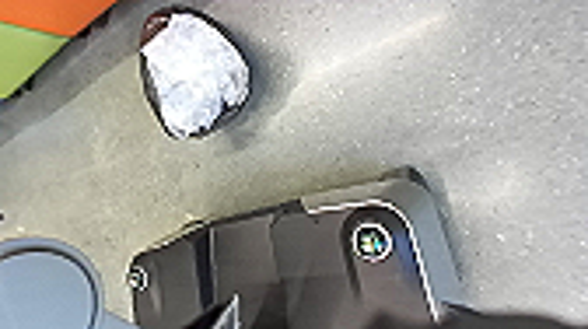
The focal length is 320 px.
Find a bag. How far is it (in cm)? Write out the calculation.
Position in the image: (197, 78)
Edge pixels: (148, 91), (234, 44)
Span in pixels = √((234 − 148)² + (91 − 44)²) = 98 px
Physical span ≈ 22.6 cm
Depth = focal length × physical span / span in pixels = 320 × 22.6 / 98 = 73.8 cm
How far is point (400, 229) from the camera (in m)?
0.419
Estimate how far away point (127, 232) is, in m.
1.171
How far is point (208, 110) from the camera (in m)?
0.774
